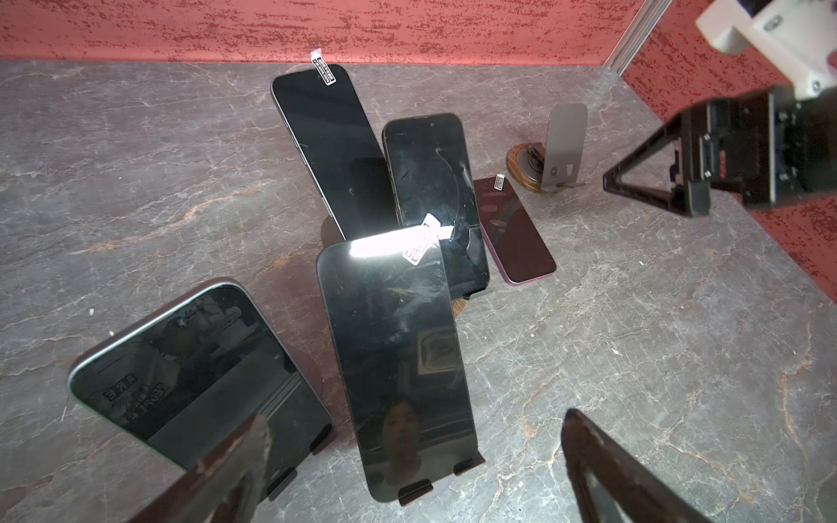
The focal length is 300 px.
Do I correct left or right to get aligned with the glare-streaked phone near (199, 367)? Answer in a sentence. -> In this image, the glare-streaked phone near (199, 367) sits on the gripper's left.
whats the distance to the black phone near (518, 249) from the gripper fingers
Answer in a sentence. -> The distance from the fingertips to the black phone near (518, 249) is 0.298 m.
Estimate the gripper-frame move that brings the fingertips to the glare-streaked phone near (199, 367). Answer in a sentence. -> Go 0.106 m to the left, 0.022 m down and 0.048 m forward.
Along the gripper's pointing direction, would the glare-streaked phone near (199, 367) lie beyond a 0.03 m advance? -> Yes.
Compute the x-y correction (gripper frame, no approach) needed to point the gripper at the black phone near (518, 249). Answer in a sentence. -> The gripper should go 0.129 m to the right and 0.062 m down.
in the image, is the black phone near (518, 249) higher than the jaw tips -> Yes.
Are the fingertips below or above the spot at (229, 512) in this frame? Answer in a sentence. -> The fingertips appear above the spot at (229, 512) in the frame.
